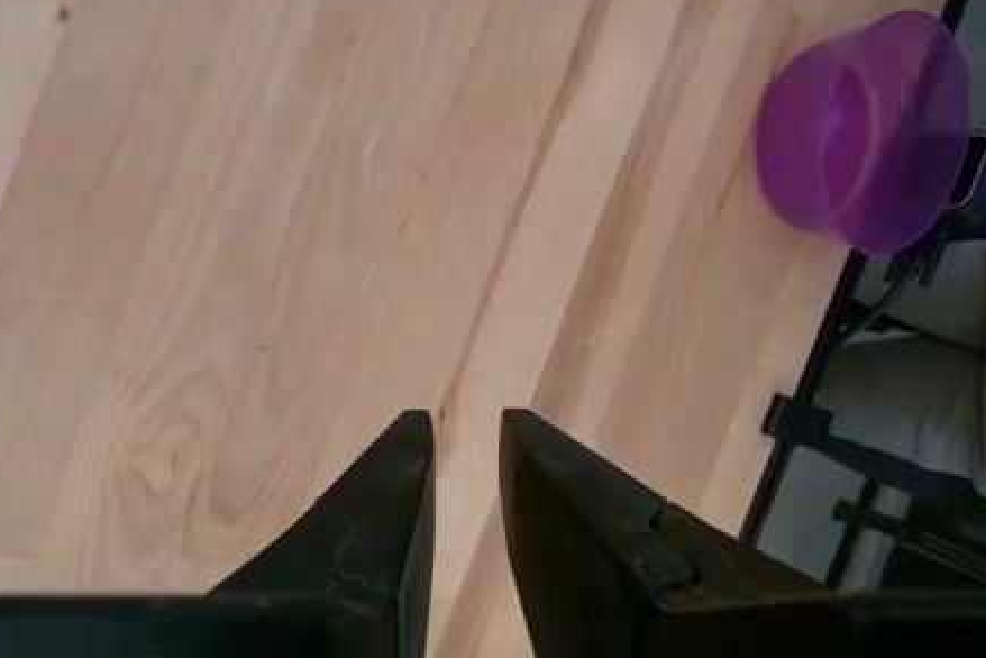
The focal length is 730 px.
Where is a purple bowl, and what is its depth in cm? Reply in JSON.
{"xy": [863, 117], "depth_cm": 40.4}
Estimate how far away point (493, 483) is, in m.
0.345
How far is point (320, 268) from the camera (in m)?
0.286
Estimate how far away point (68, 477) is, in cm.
25.9
